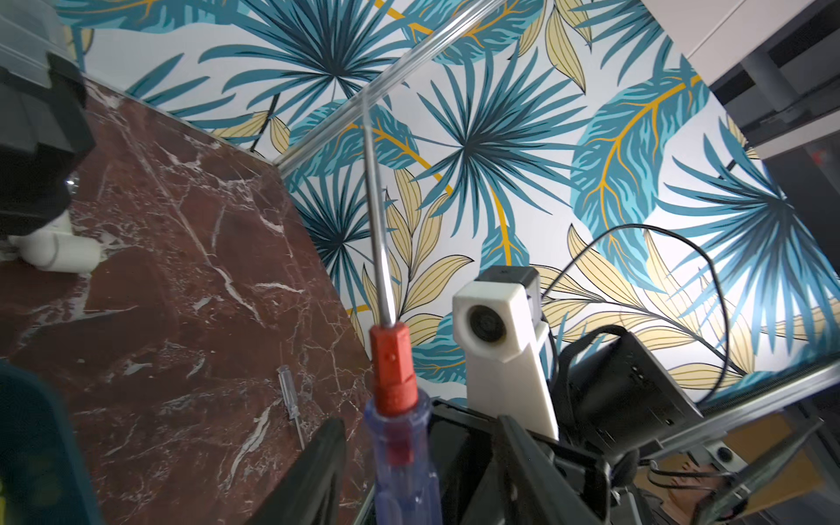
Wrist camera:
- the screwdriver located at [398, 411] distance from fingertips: 1.8cm
